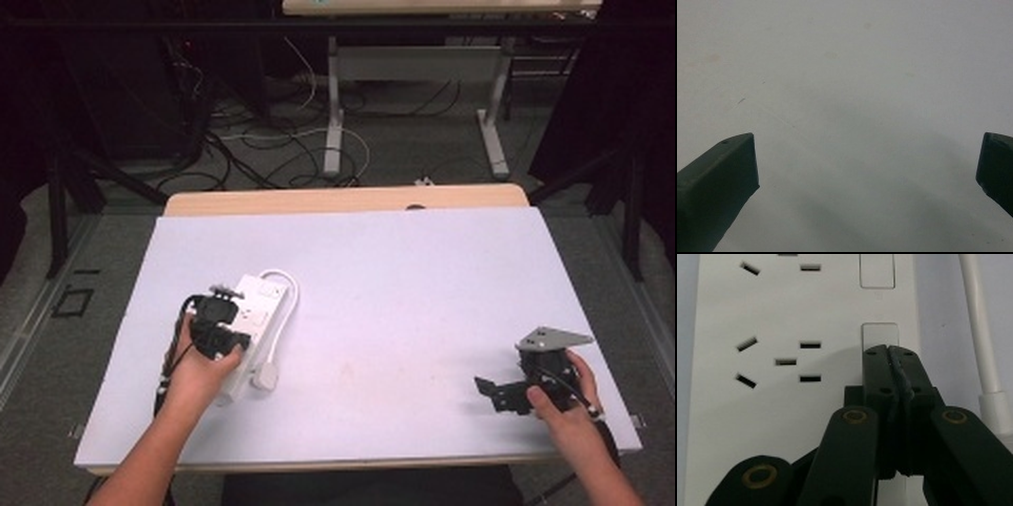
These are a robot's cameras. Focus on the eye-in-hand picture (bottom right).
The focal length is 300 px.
1. How far does the camera sit from the white power strip located at column 724, row 403?
about 110 mm
2. Say the depth of the point at column 942, row 303.
about 142 mm
3. What depth would a depth sensor at the camera report for the point at column 695, row 432?
about 109 mm
4. Is the point at column 992, row 418 or the point at column 943, row 293 the nearer one?
the point at column 992, row 418
5. Find the distance between the point at column 759, row 447 and the camera.
about 108 mm
